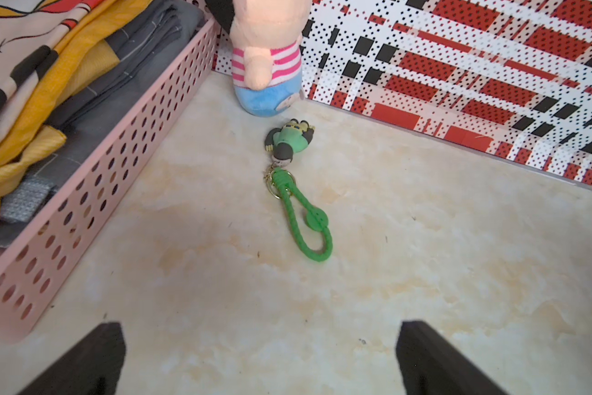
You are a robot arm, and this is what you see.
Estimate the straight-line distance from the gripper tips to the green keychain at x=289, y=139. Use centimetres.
24.0 centimetres

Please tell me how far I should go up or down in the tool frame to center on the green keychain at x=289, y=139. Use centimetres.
down 3.6 centimetres

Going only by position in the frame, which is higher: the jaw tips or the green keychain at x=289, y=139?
the green keychain at x=289, y=139

